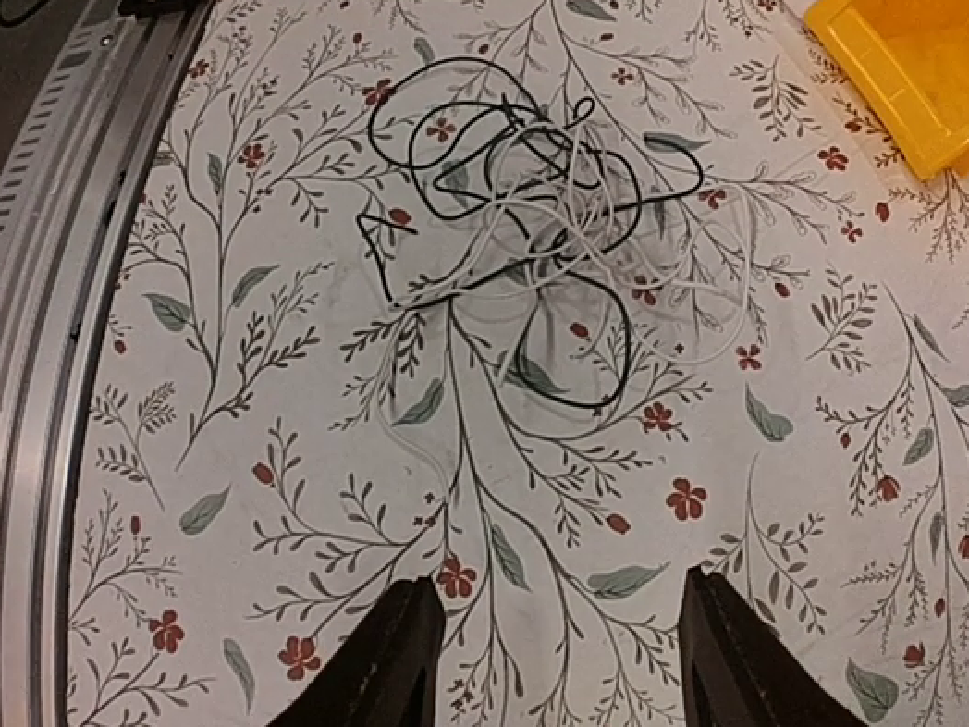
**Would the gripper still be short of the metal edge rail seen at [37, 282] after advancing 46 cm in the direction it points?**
Nope.

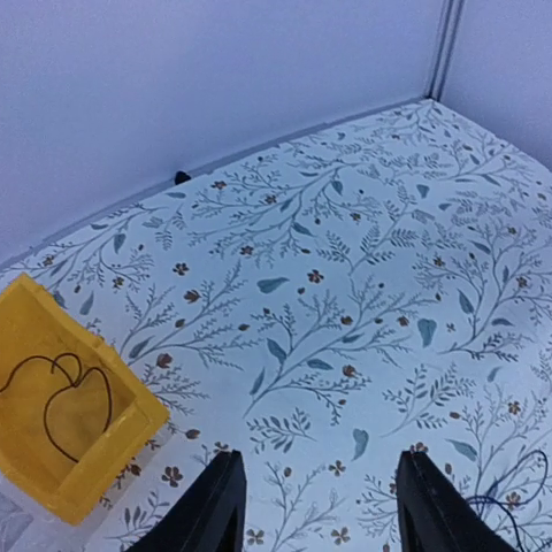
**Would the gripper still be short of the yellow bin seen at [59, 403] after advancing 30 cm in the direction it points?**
Nope.

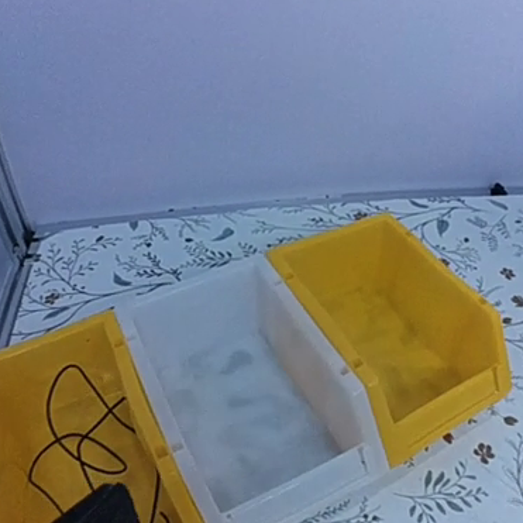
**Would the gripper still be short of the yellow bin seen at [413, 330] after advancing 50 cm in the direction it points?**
Nope.

